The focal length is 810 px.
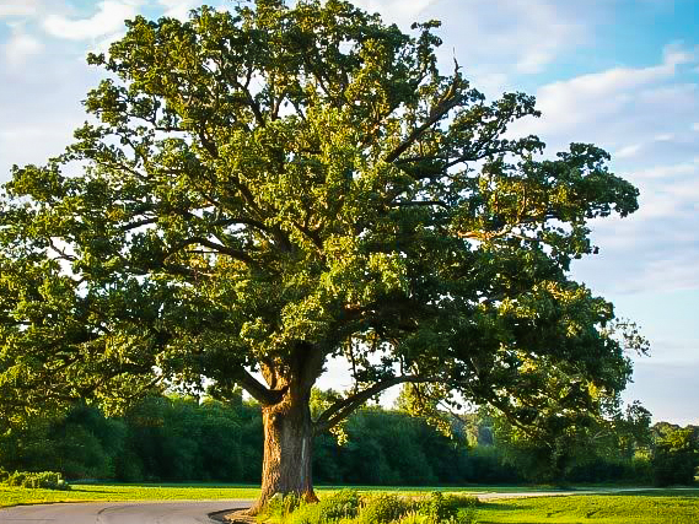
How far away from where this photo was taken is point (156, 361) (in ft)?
80.2

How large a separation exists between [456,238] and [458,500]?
1808 cm

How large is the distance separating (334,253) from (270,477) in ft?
32.4

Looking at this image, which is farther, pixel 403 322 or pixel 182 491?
pixel 182 491

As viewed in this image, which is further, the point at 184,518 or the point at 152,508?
the point at 152,508

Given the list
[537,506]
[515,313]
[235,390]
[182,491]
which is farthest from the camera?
[182,491]

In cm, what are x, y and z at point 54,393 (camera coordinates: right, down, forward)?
(-1000, 446, 2703)

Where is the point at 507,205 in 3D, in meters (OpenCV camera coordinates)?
(4.96, -1.77, 25.71)

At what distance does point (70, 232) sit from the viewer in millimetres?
25446

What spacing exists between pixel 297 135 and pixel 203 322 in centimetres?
674

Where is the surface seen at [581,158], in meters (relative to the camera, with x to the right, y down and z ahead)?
(7.65, -3.41, 27.22)

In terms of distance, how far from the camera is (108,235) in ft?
83.0

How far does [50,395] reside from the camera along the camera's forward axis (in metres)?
27.1

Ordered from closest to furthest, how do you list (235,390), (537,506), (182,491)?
1. (235,390)
2. (537,506)
3. (182,491)

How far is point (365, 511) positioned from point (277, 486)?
970 cm

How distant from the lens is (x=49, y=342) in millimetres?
25400

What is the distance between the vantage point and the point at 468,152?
1185 inches

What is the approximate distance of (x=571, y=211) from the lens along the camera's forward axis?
25569 millimetres

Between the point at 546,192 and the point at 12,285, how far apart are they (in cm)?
1681

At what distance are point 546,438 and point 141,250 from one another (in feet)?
50.5

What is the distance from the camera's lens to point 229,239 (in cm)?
2923

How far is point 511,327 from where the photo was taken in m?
24.7

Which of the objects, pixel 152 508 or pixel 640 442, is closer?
pixel 152 508
